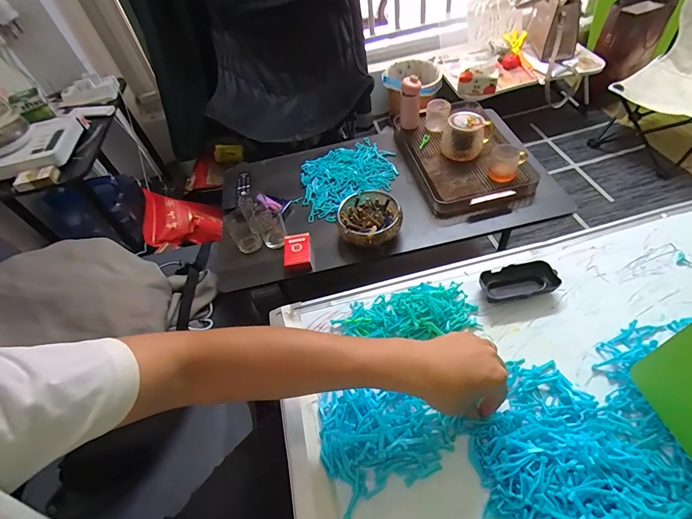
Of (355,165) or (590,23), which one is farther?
(590,23)

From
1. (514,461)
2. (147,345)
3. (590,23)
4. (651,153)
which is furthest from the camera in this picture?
(590,23)

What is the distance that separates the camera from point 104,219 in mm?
1185

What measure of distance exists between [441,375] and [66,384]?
31.4 centimetres

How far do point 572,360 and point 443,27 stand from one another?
5.177ft

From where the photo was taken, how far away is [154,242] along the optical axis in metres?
1.265

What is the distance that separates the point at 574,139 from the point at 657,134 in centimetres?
27.2

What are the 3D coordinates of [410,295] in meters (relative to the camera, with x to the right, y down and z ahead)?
(0.096, 0.053, 0.541)

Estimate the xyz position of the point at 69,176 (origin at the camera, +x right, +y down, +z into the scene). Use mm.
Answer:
(-782, -235, 1031)

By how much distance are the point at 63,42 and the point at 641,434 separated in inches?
82.09

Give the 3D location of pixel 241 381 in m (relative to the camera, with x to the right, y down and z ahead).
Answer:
(-0.105, 0.122, 0.364)

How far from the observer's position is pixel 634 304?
1.705 feet

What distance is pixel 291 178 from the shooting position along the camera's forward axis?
100.7 cm

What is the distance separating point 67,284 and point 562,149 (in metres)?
1.748

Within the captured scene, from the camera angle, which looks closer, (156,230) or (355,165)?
(355,165)

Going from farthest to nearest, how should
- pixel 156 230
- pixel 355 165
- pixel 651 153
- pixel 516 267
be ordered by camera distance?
1. pixel 651 153
2. pixel 156 230
3. pixel 355 165
4. pixel 516 267

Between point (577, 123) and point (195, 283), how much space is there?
1719mm

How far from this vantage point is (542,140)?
1.578 metres

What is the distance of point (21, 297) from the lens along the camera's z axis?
69.9cm

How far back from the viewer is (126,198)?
1.201 metres

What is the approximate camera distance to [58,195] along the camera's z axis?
1.096 m

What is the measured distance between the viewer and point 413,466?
41.4 centimetres

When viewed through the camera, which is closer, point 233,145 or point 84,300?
point 84,300
